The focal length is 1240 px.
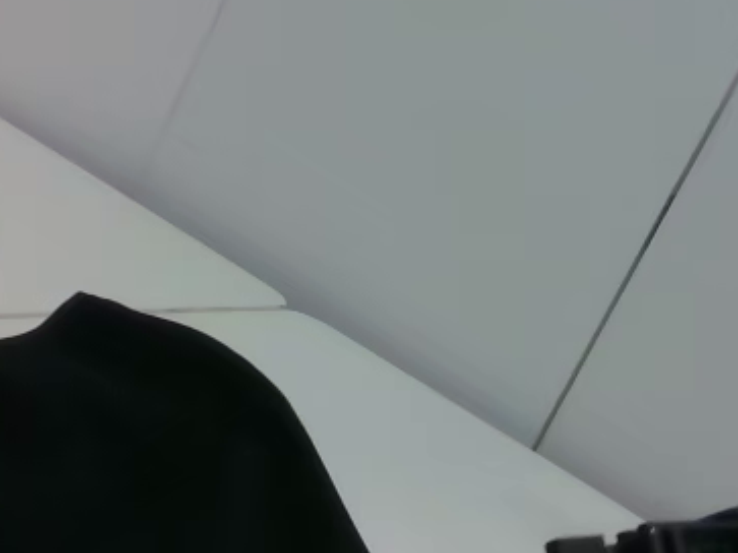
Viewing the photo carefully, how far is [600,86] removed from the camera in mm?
851

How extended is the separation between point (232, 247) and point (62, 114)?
18.6 cm

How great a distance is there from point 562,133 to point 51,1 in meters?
0.43

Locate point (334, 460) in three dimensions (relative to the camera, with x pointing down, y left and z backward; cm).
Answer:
(9.5, 1.8, -64.3)

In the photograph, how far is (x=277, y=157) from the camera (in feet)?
3.08

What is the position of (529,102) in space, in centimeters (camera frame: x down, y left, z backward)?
(-12.3, -11.3, -86.9)

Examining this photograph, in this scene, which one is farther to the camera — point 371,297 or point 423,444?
point 371,297

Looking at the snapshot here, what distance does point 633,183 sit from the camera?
0.85 meters

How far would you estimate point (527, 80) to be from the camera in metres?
0.87

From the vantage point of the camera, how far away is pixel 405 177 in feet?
2.96

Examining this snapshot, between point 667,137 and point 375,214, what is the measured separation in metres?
0.22

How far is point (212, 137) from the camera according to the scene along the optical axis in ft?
3.14

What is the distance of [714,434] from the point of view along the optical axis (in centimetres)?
83.6

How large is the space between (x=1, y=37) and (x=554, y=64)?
1.515 feet

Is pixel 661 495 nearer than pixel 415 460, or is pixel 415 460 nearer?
pixel 415 460

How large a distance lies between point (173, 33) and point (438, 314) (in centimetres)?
30.5

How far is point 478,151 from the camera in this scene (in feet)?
2.90

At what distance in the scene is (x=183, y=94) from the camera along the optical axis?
965 millimetres

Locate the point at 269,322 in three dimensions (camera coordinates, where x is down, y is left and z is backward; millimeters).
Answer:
(31, 67, -835)

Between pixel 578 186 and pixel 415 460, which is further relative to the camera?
pixel 578 186

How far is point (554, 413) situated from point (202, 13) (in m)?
0.41
